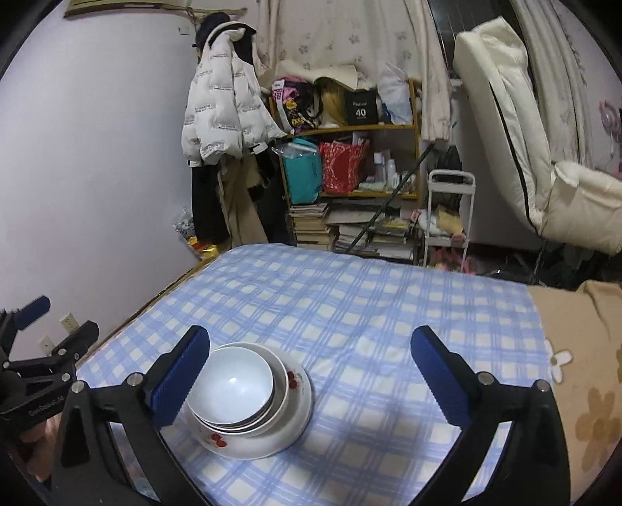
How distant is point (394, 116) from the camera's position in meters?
0.883

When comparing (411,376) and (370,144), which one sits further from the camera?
(370,144)

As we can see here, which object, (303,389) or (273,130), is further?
(273,130)

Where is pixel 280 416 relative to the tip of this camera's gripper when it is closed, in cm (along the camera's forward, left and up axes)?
(10.8, 3.6, -15.0)

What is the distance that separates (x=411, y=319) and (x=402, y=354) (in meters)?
0.080

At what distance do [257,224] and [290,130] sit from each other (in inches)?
20.96

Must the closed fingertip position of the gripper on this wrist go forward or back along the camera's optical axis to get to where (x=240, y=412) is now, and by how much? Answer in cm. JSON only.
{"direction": "forward", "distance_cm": 9.5}

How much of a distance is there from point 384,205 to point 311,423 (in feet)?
3.128

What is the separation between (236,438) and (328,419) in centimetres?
12.8

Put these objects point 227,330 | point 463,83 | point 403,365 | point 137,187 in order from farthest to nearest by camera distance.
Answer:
point 137,187
point 463,83
point 227,330
point 403,365

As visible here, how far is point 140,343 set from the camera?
0.408 m

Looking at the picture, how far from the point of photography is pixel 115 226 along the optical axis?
3.085 feet

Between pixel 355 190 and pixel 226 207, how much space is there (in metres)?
0.689

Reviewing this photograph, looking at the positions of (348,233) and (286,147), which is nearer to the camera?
(286,147)

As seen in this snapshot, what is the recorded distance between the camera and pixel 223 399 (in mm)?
241

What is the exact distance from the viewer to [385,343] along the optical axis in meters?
0.365

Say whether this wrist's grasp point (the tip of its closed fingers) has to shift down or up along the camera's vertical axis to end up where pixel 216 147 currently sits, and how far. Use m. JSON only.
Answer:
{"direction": "up", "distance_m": 0.475}

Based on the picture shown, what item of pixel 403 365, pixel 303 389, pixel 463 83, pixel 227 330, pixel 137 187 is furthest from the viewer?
pixel 137 187

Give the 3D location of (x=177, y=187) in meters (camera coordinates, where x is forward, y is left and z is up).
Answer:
(1.225, 0.791, 0.418)

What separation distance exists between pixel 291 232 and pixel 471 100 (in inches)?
46.54

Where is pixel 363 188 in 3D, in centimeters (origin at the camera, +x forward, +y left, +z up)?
(112.6, -26.1, 34.4)

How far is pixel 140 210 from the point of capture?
3.456 ft

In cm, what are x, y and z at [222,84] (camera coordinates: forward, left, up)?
(81.5, 39.1, 77.8)

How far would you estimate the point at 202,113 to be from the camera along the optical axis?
2.614 feet

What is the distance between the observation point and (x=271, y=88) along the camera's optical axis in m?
1.010

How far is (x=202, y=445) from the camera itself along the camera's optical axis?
231 millimetres

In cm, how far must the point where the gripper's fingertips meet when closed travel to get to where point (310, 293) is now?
37.3
